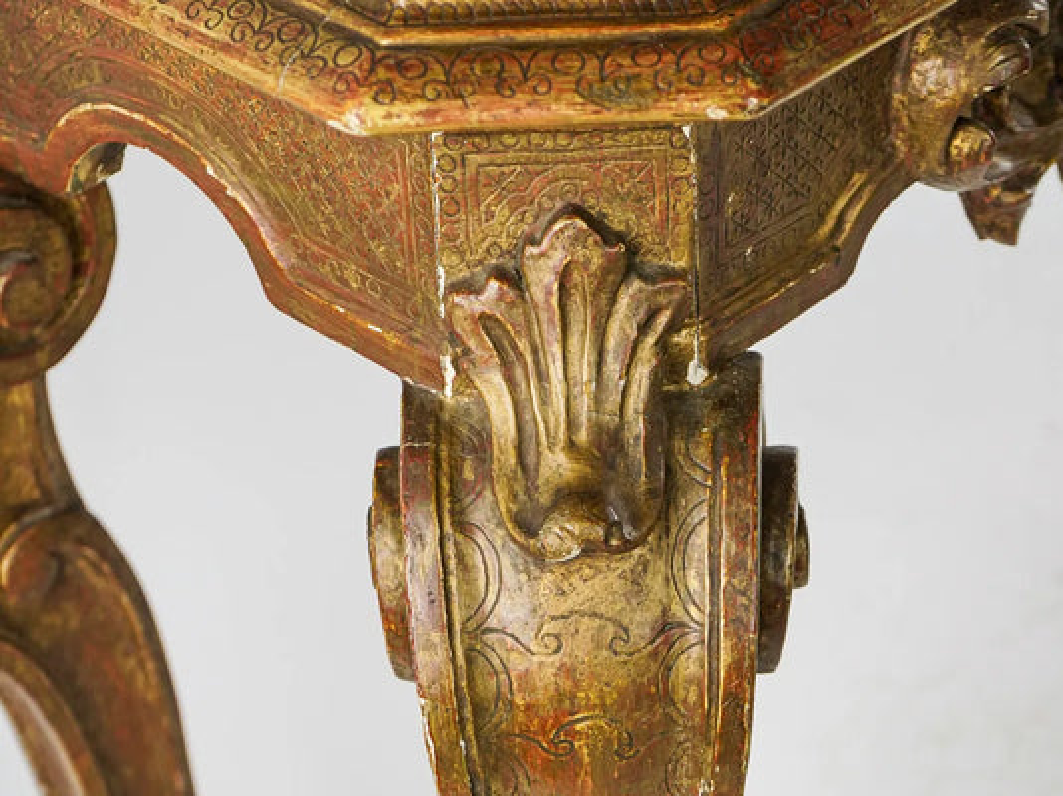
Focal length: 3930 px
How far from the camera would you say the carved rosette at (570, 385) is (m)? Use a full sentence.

The distance from the camera to the carved rosette at (570, 385) is 1.296m.

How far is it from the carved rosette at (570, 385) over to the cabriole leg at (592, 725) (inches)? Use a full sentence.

As the crow flies, the carved rosette at (570, 385) to the cabriole leg at (592, 725) is 4.8in.

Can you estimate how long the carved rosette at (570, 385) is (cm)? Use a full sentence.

At full length, the carved rosette at (570, 385) measures close to 11.3cm.

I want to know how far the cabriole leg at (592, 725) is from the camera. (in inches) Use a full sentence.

The cabriole leg at (592, 725) appears at a camera distance of 52.7in.

